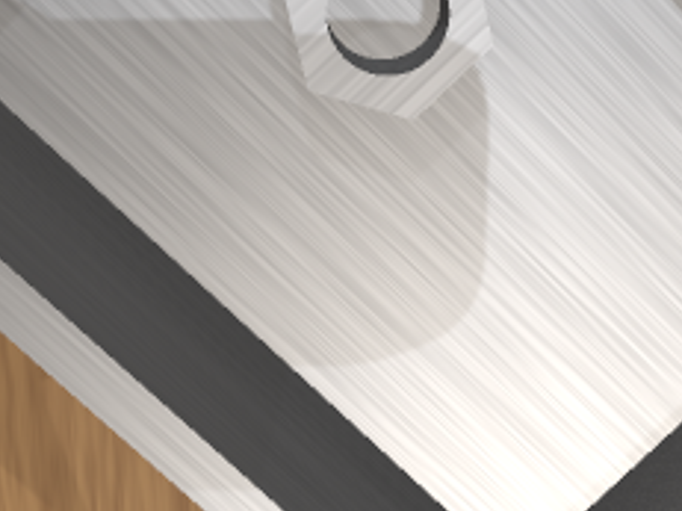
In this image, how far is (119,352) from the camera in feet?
0.78

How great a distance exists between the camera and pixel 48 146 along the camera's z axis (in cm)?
28.7

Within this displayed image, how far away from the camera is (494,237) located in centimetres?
29.6

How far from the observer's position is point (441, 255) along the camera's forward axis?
0.30 metres

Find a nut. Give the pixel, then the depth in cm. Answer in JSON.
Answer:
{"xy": [417, 66], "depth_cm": 27.0}

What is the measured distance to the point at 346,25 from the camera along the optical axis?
0.28 meters

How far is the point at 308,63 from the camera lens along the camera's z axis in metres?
0.27

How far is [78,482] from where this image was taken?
0.31m

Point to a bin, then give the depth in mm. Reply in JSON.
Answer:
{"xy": [320, 273], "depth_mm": 296}
